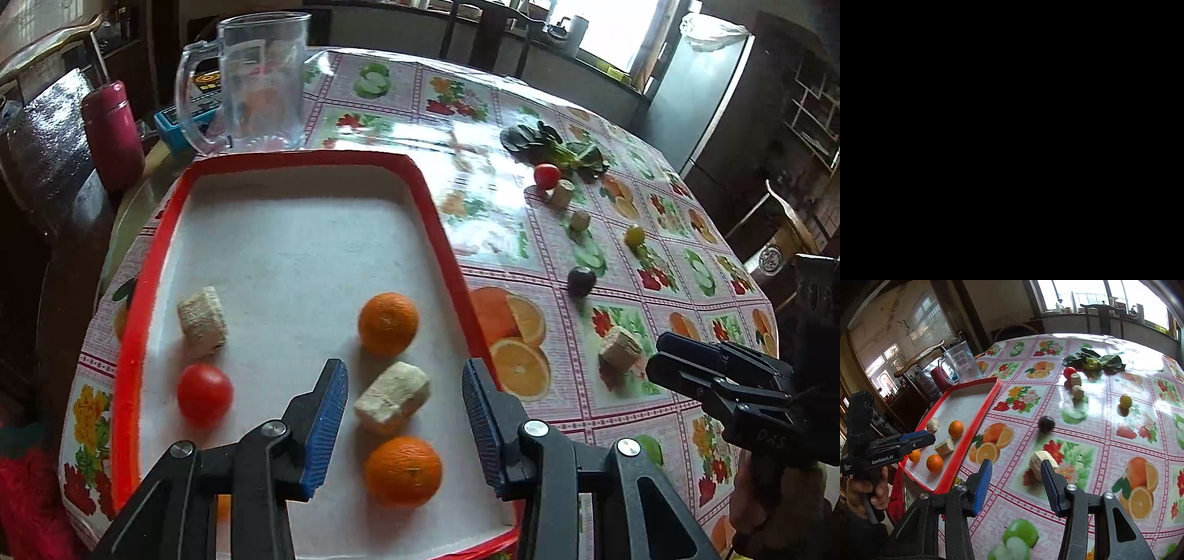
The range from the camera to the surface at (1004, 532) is 5.0 in.
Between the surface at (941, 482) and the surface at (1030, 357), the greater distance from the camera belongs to the surface at (1030, 357).
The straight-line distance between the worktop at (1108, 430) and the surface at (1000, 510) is 7.7 in.
